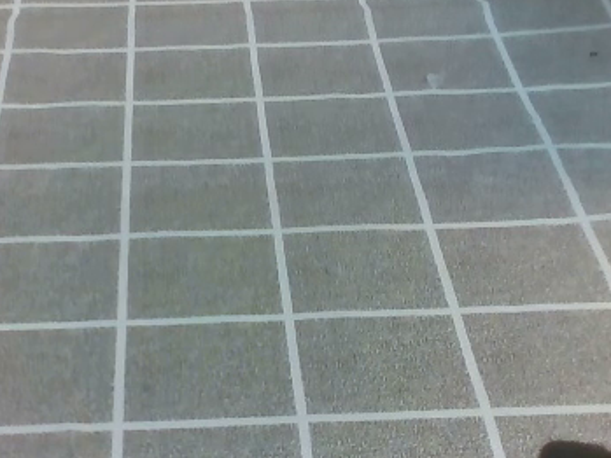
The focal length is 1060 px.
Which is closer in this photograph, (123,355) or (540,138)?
(123,355)

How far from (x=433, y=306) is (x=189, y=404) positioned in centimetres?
8.0

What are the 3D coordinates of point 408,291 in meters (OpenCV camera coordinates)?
(0.031, 0.019, 0.319)

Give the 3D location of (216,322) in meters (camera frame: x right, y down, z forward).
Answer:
(-0.026, 0.027, 0.305)

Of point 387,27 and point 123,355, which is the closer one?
point 123,355

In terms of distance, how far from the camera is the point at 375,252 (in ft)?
1.089

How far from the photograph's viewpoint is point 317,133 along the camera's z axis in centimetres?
38.2

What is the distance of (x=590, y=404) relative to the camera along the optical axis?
0.287 m

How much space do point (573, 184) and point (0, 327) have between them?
0.191m

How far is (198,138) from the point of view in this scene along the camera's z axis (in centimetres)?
37.7

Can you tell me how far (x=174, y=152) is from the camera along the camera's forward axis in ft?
1.214

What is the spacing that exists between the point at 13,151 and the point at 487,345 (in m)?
0.177

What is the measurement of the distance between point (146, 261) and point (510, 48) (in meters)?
0.186

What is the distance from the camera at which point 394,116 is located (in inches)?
15.44

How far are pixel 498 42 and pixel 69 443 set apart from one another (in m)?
0.251

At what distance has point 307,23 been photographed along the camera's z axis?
17.47 inches

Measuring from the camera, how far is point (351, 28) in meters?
0.442

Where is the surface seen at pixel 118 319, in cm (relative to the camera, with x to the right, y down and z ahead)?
(-5.4, 2.6, 30.4)

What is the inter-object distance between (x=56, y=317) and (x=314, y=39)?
0.598 feet

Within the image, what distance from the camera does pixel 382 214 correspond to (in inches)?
13.67

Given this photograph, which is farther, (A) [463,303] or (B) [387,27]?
(B) [387,27]
